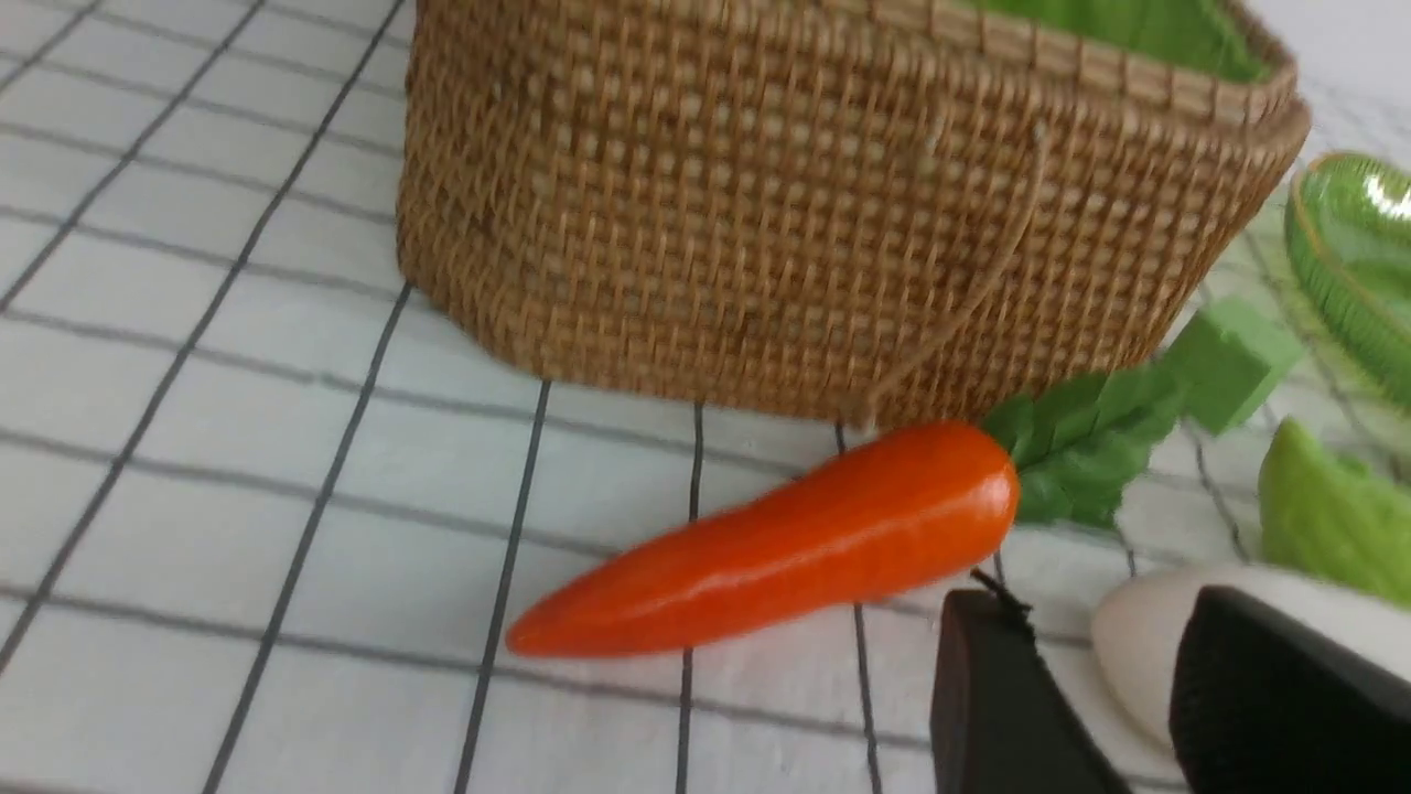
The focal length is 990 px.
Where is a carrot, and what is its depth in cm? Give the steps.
Location: (793, 540)
Edge pixels: (530, 656), (1015, 468)
Size in pixels = sqrt((1015 - 530)^2 + (656 - 468)^2) = 520 px
Actual size ≈ 13.8 cm
Distance from the camera = focal length * actual size / size in pixels = 990 * 13.8 / 520 = 26.3 cm
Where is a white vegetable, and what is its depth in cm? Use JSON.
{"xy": [1134, 661], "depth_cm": 26.9}
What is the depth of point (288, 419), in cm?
26.6
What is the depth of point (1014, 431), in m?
0.302
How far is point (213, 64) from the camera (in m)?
0.372
